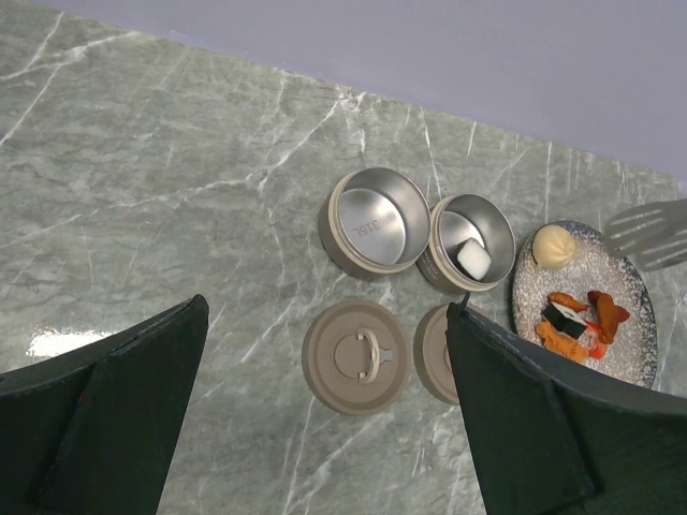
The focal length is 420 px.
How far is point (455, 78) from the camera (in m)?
0.529
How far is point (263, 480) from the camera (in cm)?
37.7
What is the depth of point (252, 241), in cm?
42.9
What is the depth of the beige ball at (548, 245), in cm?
52.0
